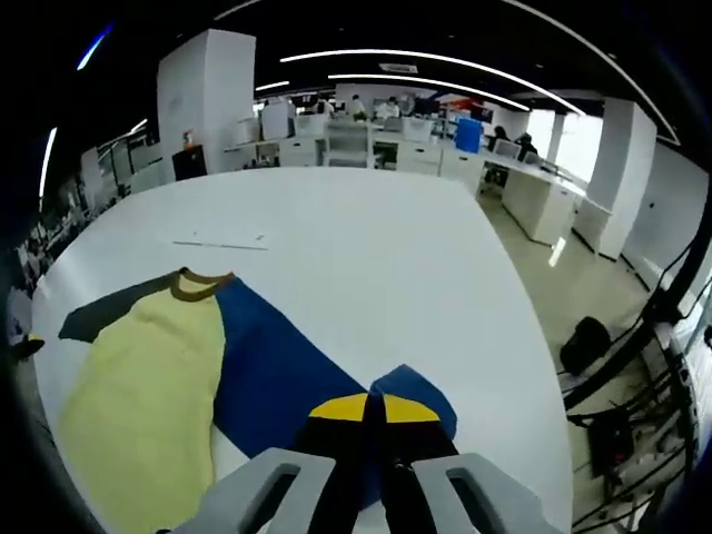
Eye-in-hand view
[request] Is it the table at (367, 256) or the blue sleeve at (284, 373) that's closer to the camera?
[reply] the blue sleeve
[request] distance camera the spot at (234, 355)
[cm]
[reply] approx. 21.8 centimeters
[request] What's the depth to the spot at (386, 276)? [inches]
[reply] approx. 13.6 inches
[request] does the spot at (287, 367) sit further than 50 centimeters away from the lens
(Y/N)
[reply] N
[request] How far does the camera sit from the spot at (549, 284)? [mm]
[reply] approx. 1667 millimeters
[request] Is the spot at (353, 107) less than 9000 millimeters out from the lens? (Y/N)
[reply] Y
